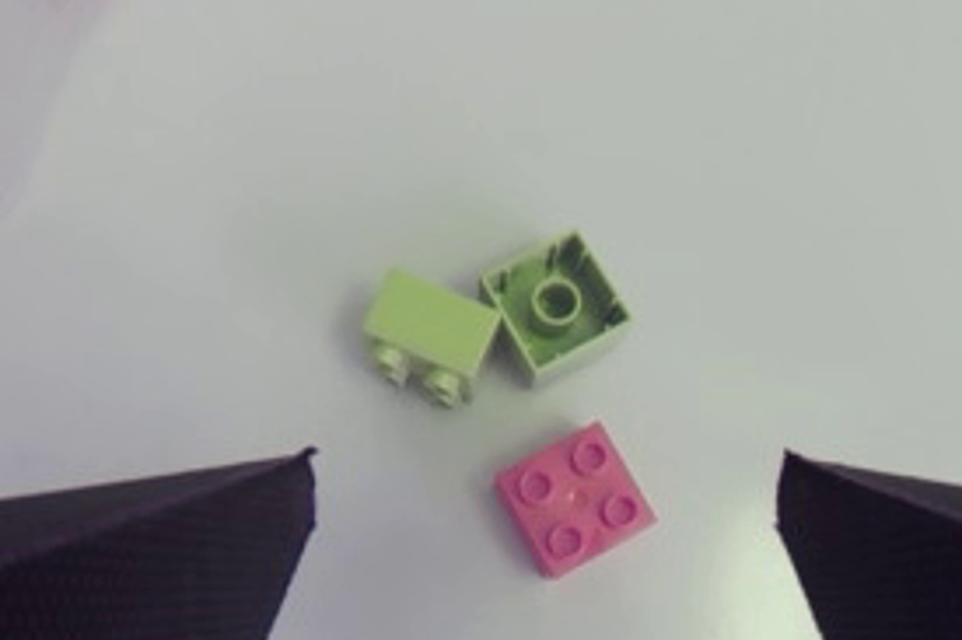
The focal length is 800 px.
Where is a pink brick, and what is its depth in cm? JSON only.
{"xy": [568, 487], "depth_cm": 20.1}
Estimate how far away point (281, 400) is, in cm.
22.0
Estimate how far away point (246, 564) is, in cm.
8.6
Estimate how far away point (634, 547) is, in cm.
21.6
